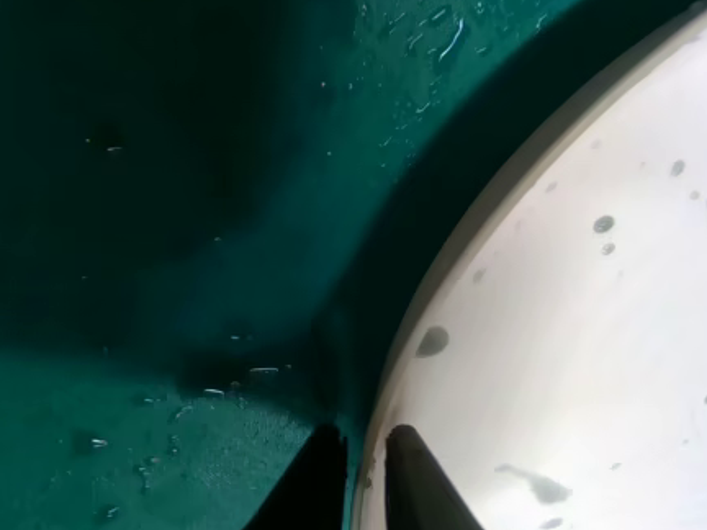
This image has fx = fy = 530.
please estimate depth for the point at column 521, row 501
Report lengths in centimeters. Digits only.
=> 11.9
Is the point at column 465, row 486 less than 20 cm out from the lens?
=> yes
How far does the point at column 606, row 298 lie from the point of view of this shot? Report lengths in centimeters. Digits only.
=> 9.7
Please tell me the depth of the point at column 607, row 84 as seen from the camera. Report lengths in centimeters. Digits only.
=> 8.1
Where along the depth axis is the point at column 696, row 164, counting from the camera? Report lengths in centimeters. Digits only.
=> 8.8
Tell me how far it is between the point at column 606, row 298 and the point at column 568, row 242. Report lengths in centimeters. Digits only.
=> 1.6
